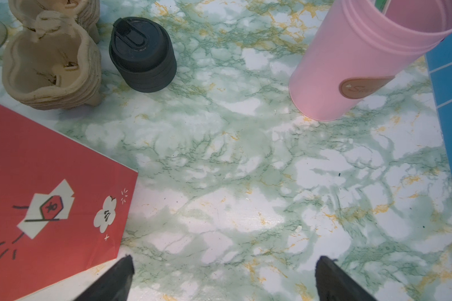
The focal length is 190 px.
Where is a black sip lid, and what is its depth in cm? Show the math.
Pixel: (141, 52)
Edges: (112, 61), (172, 46)
Span in the image = √((172 − 112)² + (61 − 46)²) = 62 px
Real span ≈ 8.6 cm
Depth = focal length × real span ÷ span in the image = 190 × 8.6 ÷ 62 = 26.4 cm
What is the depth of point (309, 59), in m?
0.246
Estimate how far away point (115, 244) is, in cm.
23.5
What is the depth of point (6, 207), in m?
0.109
